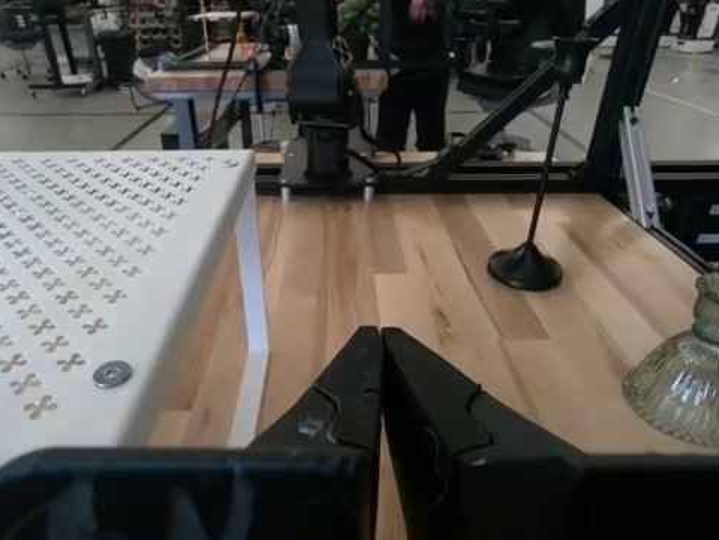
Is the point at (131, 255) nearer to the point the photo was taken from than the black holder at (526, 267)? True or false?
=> true
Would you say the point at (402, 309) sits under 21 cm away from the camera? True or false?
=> false
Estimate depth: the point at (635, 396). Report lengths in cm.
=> roughly 32.4 cm
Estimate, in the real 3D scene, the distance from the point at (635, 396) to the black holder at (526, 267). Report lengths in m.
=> roughly 0.157 m
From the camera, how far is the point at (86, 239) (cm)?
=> roughly 18.7 cm
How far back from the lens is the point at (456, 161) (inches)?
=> roughly 24.9 in
